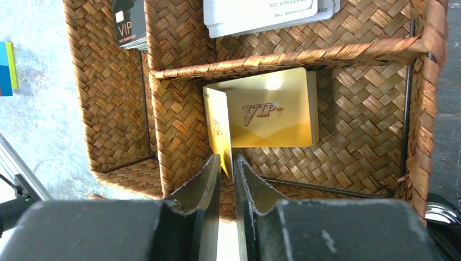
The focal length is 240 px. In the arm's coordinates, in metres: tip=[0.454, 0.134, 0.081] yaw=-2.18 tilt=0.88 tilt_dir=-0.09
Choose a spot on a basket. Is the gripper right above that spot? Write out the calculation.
Basket: at (344, 165)
Spot straight below the gripper: (254, 146)
Offset right in the picture ≈ 0.062 m
Offset up in the picture ≈ -0.013 m
Picture right, in the arm's axes = (cos(yaw), sin(yaw)) = (cos(-2.18), sin(-2.18)) = (-0.572, -0.820)
Picture up, in the arm's axes = (-sin(yaw), cos(yaw)) = (0.820, -0.572)
Move = offset right * picture right + offset up * picture up = 0.062 * (-0.572, -0.820) + (-0.013) * (0.820, -0.572) = (-0.046, -0.043) m
Target = tip + move = (0.454, 0.134) + (-0.046, -0.043) = (0.408, 0.091) m
Distance to move = sqrt((-0.046)^2 + (-0.043)^2) = 0.063 m
Lined up (within 0.02 m)? 0.063 >= 0.02, so no
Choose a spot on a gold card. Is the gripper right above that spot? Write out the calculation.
Gold card: at (215, 98)
Spot straight below the gripper: (254, 146)
Offset right in the picture ≈ -0.021 m
Offset up in the picture ≈ 0.038 m
Picture right, in the arm's axes = (cos(yaw), sin(yaw)) = (cos(-2.18), sin(-2.18)) = (-0.572, -0.820)
Picture up, in the arm's axes = (-sin(yaw), cos(yaw)) = (0.820, -0.572)
Move = offset right * picture right + offset up * picture up = -0.021 * (-0.572, -0.820) + 0.038 * (0.820, -0.572) = (0.043, -0.005) m
Target = tip + move = (0.454, 0.134) + (0.043, -0.005) = (0.497, 0.129) m
Distance to move = sqrt(0.043^2 + (-0.005)^2) = 0.043 m
Lined up (within 0.02 m)? 0.043 >= 0.02, so no
